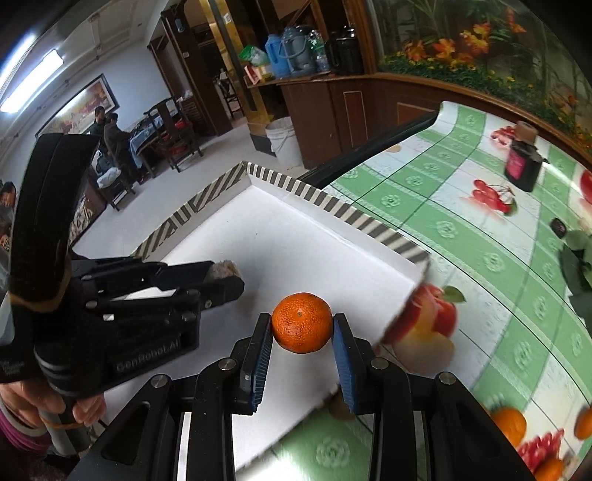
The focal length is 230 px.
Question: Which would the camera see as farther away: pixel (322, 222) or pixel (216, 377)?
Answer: Pixel (322, 222) is deeper.

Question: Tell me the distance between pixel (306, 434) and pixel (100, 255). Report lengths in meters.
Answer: Just about 2.93 m.

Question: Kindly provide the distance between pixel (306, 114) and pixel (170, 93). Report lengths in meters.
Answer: roughly 3.68 m

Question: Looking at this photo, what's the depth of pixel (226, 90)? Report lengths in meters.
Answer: Around 3.04 m.

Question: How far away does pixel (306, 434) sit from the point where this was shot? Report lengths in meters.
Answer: Roughly 0.12 m.

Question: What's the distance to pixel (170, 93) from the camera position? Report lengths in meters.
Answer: I'd estimate 2.89 m.

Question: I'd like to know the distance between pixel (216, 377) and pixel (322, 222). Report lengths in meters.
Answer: Close to 0.17 m.

